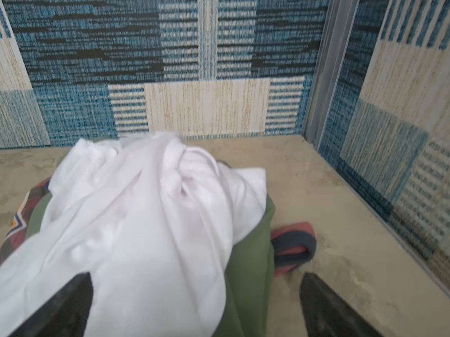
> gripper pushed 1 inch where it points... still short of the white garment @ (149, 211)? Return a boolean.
true
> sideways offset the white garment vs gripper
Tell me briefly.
About 1.2 inches left.
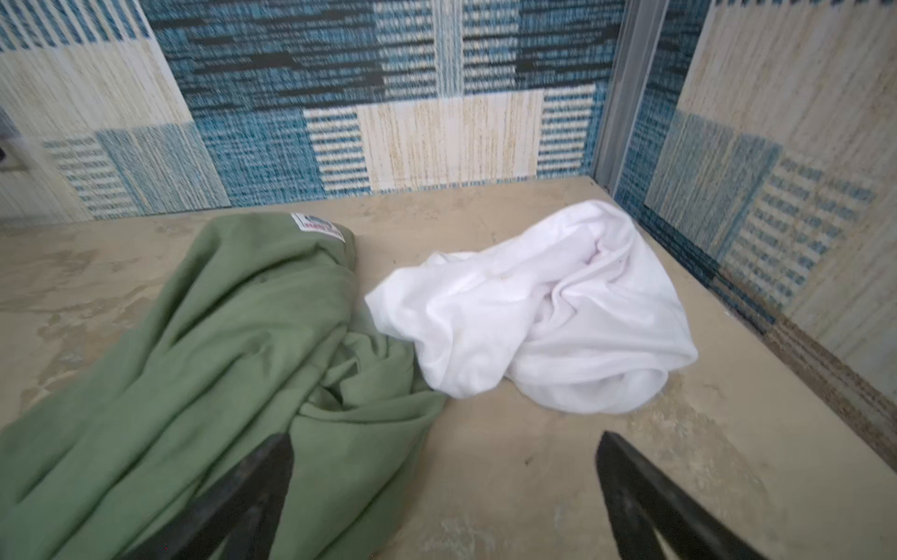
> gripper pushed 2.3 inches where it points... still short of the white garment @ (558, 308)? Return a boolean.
true
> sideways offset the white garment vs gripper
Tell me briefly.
About 2.8 inches right.
